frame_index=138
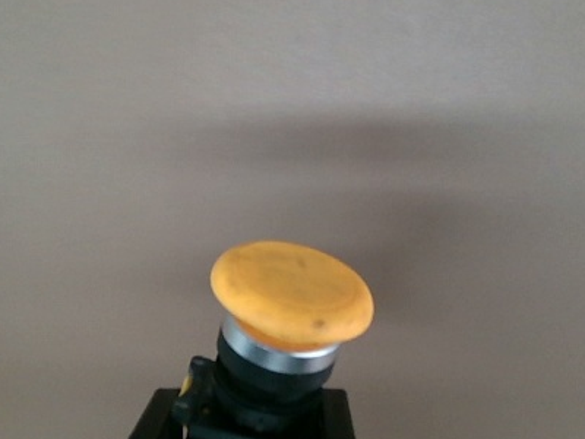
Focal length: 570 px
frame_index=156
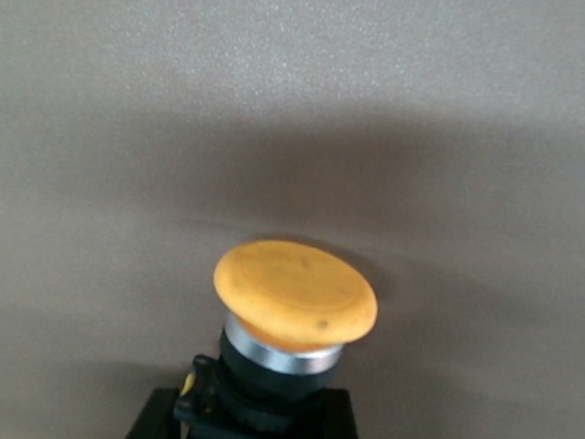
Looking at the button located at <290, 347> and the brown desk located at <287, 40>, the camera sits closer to the button.
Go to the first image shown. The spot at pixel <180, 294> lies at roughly 39.6 cm from the camera.
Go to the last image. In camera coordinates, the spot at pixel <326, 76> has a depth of 15.2 cm.
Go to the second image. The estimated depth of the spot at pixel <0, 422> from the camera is 18.4 cm.
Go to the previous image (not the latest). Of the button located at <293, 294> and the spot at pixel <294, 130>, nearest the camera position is the button located at <293, 294>.
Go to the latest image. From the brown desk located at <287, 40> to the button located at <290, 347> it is 8.0 cm.
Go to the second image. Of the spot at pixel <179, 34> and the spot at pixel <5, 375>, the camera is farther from the spot at pixel <5, 375>.
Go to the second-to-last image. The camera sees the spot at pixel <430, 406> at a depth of 39.4 cm.
